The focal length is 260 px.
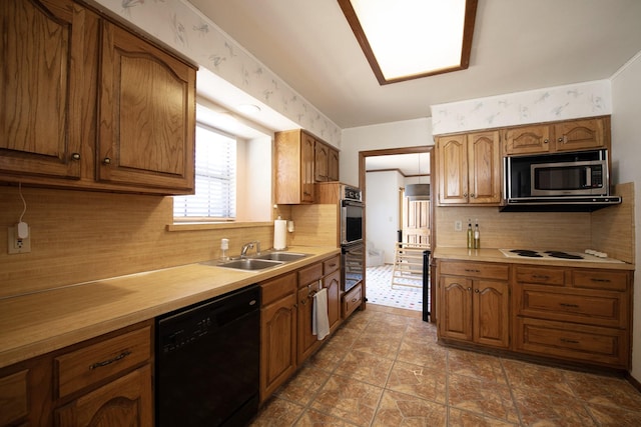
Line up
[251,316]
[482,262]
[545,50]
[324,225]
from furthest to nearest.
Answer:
[324,225] → [482,262] → [545,50] → [251,316]

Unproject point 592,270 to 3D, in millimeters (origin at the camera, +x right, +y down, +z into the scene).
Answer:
(2155, 452, 2062)

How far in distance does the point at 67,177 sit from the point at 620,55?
3.54 metres

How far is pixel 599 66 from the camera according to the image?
209cm

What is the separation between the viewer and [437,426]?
61.1 inches

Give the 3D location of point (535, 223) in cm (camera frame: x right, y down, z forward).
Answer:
(226, 11, 273)

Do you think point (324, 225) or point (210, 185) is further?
point (324, 225)

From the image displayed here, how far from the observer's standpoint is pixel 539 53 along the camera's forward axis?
6.36 feet

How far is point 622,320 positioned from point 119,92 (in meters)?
3.59

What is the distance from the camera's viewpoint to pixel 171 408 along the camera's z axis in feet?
3.56

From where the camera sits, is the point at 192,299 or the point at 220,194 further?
the point at 220,194

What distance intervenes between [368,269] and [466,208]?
3399mm

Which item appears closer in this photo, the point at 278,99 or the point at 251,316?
the point at 251,316

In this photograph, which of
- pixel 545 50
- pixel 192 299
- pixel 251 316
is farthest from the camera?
pixel 545 50

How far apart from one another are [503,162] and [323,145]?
1.88m

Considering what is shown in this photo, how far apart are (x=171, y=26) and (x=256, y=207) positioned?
5.42 feet

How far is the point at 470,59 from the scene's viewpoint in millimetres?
2006

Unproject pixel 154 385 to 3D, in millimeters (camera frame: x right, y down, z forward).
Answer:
(-657, 683, 1032)

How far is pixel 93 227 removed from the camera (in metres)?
1.38

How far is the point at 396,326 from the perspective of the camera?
2967mm

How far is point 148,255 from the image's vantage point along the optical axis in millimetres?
1623

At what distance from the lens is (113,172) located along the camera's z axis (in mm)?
1184

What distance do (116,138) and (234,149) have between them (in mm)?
1488
